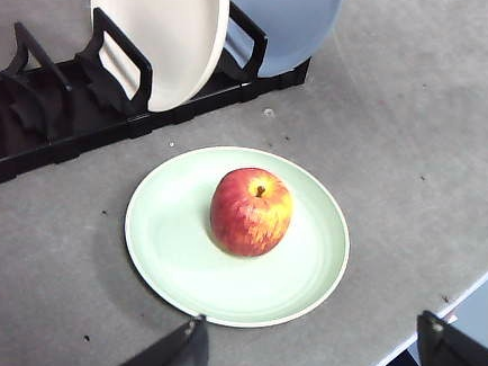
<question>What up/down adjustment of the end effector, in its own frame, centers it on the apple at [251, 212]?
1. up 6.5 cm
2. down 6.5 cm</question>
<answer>2</answer>
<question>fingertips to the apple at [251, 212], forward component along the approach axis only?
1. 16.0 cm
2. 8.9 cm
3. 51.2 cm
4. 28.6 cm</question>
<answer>4</answer>
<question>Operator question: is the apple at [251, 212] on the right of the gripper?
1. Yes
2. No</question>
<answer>2</answer>
